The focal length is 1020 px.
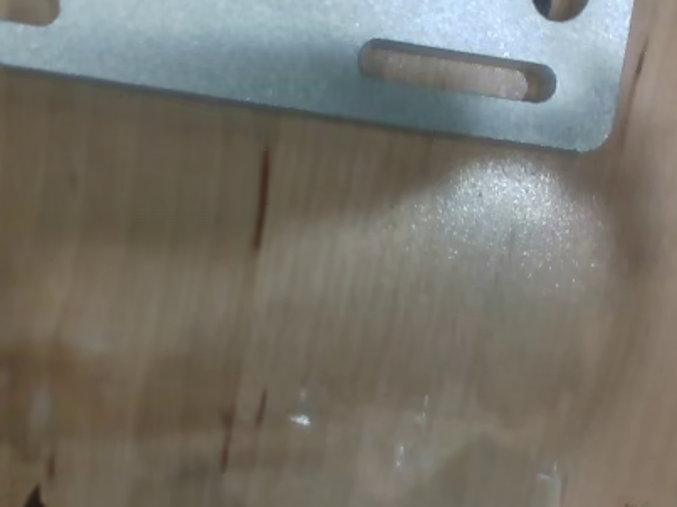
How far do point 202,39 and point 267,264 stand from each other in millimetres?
36

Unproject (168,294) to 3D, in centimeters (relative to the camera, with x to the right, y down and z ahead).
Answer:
(-2.7, 0.6, 16.1)

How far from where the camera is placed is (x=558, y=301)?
0.17m

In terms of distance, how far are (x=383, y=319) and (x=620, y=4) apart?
61mm

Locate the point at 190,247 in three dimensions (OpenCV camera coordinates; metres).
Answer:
(-0.023, -0.001, 0.160)

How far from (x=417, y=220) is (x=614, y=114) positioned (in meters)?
0.04

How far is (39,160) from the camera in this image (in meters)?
0.16

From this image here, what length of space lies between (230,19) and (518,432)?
8.1 cm

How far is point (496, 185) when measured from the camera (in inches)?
6.47

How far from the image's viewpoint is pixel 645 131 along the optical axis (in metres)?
0.17

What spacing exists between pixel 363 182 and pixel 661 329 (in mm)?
56

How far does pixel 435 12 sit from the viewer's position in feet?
0.51

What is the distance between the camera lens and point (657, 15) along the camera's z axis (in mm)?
165

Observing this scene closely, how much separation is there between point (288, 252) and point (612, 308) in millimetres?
54

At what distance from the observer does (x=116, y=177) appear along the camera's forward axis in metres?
0.16

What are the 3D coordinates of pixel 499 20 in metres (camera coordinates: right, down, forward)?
(0.025, -0.035, 0.157)

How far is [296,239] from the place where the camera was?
0.16 meters

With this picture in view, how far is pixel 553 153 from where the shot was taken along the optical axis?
0.541 ft
